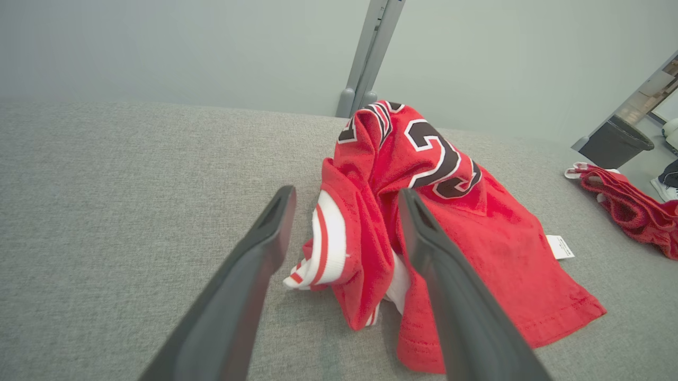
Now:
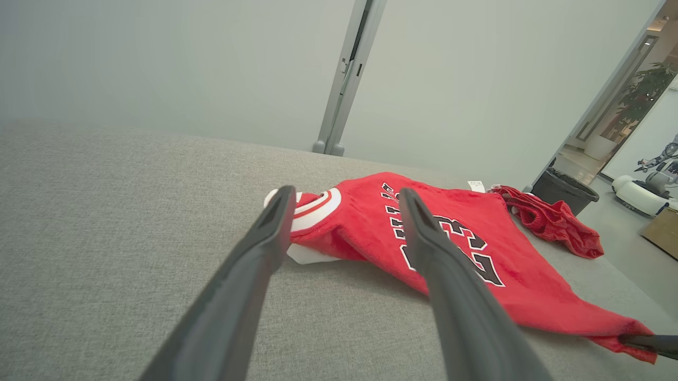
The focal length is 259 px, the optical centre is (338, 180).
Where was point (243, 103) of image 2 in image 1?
[255, 45]
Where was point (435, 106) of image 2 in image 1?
[494, 41]
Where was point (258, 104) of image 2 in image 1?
[273, 45]
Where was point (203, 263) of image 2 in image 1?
hidden
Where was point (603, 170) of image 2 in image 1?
[654, 110]
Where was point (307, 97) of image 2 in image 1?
[334, 33]
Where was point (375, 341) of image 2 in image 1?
out of view
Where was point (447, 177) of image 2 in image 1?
[517, 148]
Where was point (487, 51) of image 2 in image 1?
out of view
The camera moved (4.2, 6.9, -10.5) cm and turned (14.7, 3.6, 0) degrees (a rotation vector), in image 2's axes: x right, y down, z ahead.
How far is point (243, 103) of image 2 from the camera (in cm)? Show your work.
In image 1: (255, 45)
Lens distortion: small
Without the rotation = (255, 45) rotated by (-14.7, -3.6, 0) degrees = (245, 119)
Disparity in y = 119 - 103 = 16 px
Pixels from centre = 119 - 180 = -61 px
Depth = (focal length * move down - pixels from centre * move ahead) / disparity = (259 * 6.9 - (-61) * (-10.5)) / 16 = (1787.1 - 640.5) / 16 = 1146.6 / 16 = 71.7 cm
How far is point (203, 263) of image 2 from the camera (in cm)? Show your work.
In image 1: hidden, so can't triangulate
Estimated depth ≈ 21.5 cm
